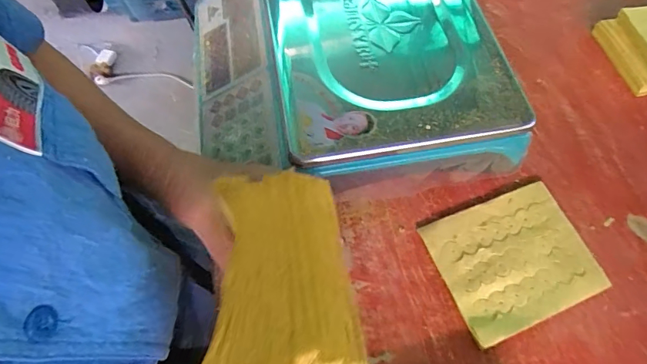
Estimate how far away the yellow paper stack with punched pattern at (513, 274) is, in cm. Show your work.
Edge pixels: (448, 290), (574, 227)
True span ≈ 14.2 cm
Span in the image = √((574 - 448)² + (290 - 227)²) = 141 px
Focal length ≈ 430 px
Distance = focal length × true span / span in the image = 430 × 14.2 / 141 = 43.3 cm
